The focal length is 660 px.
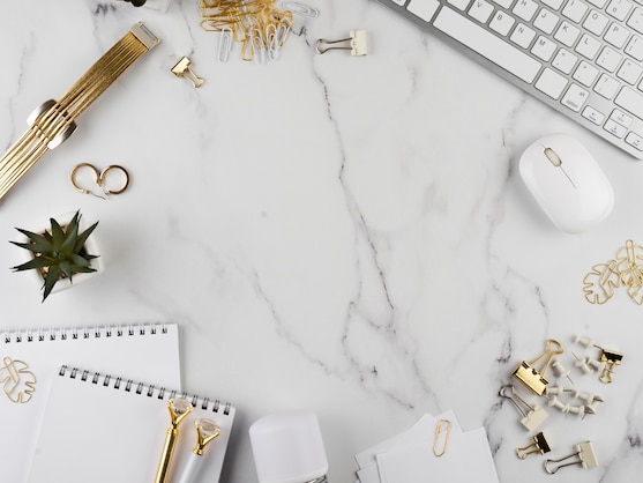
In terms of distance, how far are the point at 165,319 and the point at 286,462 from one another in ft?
0.69

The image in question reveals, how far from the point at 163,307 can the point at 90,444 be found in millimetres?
168

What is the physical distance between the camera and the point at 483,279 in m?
0.75

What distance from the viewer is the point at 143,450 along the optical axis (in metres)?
0.73

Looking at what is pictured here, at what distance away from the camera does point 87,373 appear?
28.9 inches

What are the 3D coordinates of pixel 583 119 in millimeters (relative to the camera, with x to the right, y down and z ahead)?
(291, -135, 731)

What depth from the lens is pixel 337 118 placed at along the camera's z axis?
0.74 meters

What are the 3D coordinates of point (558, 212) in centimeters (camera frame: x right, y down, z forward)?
(25, -3, 70)

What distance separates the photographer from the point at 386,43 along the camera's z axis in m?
0.74

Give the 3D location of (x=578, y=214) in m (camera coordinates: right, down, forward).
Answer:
(0.27, -0.03, 0.70)

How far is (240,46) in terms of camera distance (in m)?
0.74

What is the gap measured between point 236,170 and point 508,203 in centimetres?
31

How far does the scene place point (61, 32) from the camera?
729mm

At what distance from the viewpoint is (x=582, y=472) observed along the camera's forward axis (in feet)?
2.49

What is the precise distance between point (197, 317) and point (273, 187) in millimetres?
169

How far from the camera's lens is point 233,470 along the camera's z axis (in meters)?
0.76

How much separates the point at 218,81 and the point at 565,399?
21.1 inches

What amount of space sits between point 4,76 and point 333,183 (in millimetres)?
383
